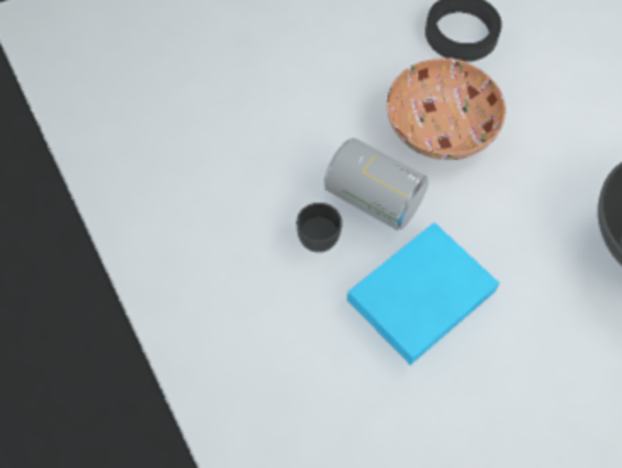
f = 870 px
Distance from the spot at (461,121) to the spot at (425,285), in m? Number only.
0.257
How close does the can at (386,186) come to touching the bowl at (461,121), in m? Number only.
0.032
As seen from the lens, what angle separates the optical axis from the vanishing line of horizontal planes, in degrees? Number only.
61
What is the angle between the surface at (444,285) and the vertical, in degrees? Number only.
90
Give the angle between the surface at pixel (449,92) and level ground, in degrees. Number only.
32
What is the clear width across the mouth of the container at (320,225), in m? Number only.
0.050
